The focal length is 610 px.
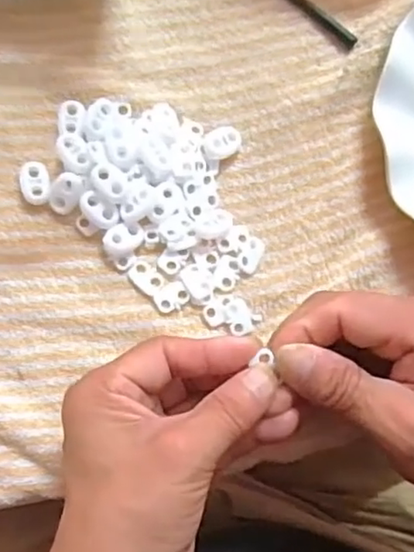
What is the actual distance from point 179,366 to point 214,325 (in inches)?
2.29

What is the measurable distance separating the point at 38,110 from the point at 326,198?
0.535 ft

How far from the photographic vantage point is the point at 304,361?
26.6 cm

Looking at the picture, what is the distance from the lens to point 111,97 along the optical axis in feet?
1.090

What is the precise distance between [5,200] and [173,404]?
0.456 ft

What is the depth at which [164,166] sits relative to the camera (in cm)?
32.0

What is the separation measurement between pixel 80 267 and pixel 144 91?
0.103 m

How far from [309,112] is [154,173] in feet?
0.317

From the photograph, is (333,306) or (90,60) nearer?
(333,306)

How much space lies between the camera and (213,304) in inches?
12.62

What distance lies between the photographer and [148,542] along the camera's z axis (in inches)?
8.39

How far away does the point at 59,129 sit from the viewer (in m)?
0.321

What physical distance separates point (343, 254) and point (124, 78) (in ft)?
0.500

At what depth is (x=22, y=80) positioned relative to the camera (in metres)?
0.327

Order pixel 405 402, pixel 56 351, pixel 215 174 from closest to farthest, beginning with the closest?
pixel 405 402 → pixel 56 351 → pixel 215 174

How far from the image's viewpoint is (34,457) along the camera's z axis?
285 mm

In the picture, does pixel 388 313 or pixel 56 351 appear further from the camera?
pixel 56 351

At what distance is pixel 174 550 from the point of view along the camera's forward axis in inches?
8.68

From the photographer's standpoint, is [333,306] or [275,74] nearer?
[333,306]

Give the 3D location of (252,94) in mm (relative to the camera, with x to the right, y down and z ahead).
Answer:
(24, -99, 352)

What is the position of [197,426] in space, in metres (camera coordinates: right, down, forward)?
(-0.004, 0.060, 0.238)

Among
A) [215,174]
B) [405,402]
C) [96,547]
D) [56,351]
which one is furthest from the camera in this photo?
[215,174]

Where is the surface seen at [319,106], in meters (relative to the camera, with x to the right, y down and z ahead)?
(0.061, -0.092, 0.354)
